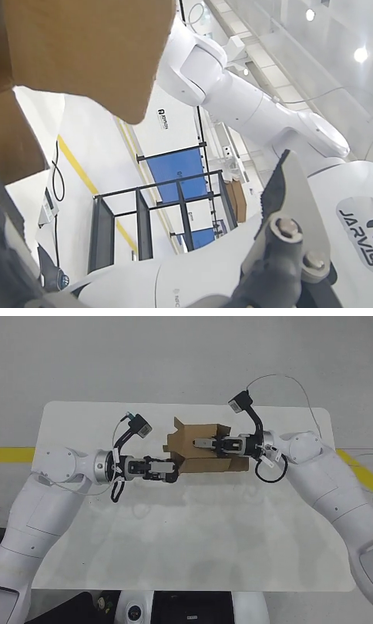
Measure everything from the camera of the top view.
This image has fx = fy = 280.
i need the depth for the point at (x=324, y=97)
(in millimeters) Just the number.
5001

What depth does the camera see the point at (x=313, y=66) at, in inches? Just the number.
199.9

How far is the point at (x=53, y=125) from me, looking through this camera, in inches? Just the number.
22.2

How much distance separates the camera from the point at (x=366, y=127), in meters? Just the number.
4.501

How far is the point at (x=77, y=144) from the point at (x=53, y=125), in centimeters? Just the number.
177.7

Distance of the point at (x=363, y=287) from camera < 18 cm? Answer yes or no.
no

